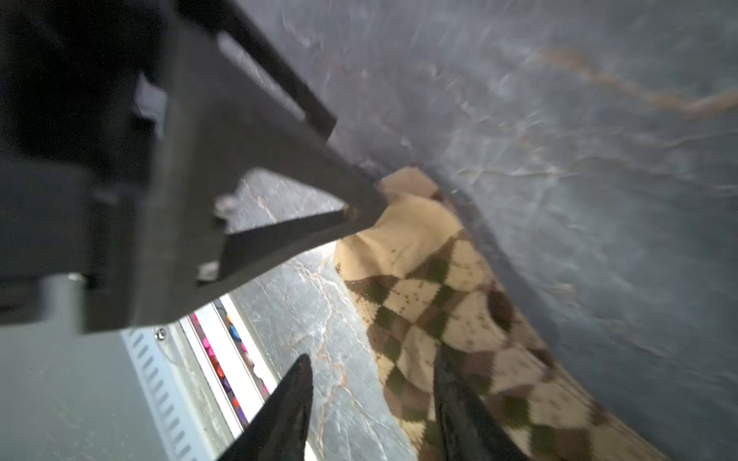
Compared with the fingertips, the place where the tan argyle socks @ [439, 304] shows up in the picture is higher.
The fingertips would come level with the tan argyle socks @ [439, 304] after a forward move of 0.038 m.
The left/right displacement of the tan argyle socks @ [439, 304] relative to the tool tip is 0.034 m to the right.
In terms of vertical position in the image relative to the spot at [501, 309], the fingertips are further down.
